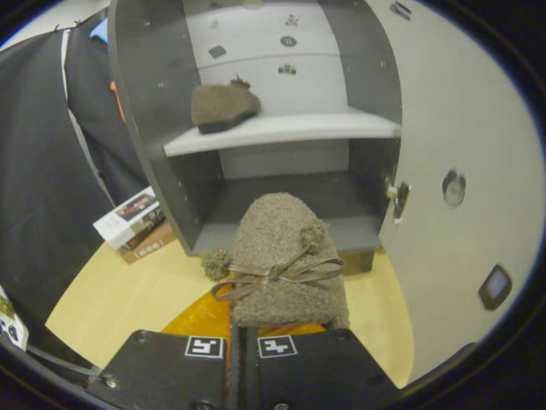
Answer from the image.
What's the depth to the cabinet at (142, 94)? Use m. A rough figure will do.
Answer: Around 0.20 m
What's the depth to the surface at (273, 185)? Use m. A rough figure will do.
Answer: Around 0.50 m
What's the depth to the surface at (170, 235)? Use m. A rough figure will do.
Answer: Around 0.54 m
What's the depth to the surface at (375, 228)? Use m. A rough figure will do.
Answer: Around 0.34 m
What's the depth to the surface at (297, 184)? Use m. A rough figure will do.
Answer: Around 0.49 m
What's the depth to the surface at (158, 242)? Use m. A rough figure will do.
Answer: Around 0.52 m
